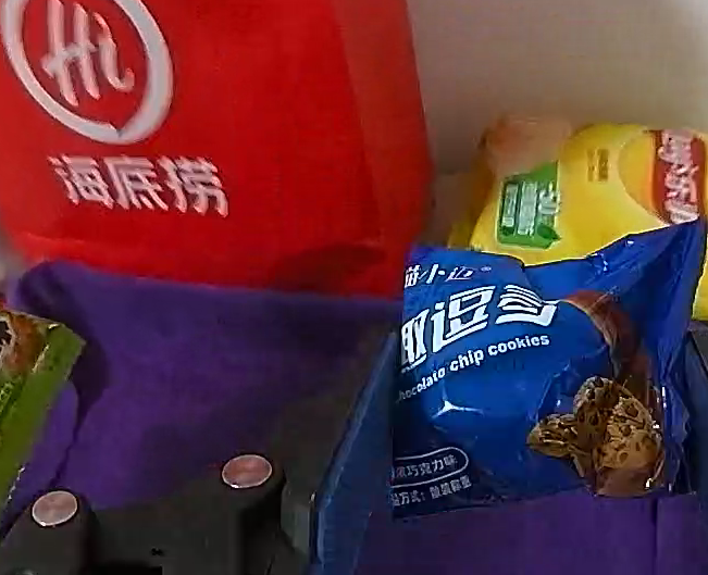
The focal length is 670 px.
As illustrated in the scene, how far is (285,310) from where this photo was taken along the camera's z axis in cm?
29.9

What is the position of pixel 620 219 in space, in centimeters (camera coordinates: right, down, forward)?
(11.7, -2.9, 27.8)

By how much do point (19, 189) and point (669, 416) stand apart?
318 millimetres

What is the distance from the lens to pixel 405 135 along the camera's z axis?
0.988 feet

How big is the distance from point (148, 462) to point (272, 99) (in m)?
0.172

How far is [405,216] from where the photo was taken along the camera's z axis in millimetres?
296

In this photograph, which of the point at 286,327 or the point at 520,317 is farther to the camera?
the point at 286,327

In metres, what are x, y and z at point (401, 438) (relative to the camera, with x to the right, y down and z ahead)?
(0.007, 0.025, 0.112)

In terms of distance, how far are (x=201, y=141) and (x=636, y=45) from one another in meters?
0.220

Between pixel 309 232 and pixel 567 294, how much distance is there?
0.178m

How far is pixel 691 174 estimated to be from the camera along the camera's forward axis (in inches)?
11.14

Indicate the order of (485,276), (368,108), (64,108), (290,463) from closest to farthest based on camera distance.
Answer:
1. (290,463)
2. (485,276)
3. (368,108)
4. (64,108)

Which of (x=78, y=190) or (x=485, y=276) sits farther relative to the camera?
(x=78, y=190)

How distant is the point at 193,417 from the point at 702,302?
234 millimetres

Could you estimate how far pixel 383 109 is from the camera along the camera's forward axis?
26.0cm

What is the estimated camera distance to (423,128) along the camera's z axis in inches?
13.82

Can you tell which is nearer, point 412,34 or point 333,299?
point 333,299

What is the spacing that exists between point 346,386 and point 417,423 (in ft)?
0.046

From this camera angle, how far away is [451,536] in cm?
24.5

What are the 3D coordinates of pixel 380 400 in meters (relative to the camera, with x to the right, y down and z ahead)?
(0.004, 0.018, 0.107)

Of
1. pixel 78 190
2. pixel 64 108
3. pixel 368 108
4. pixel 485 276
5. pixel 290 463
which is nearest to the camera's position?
pixel 290 463

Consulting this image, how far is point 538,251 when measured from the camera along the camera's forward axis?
27.9 cm

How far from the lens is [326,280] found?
0.976ft
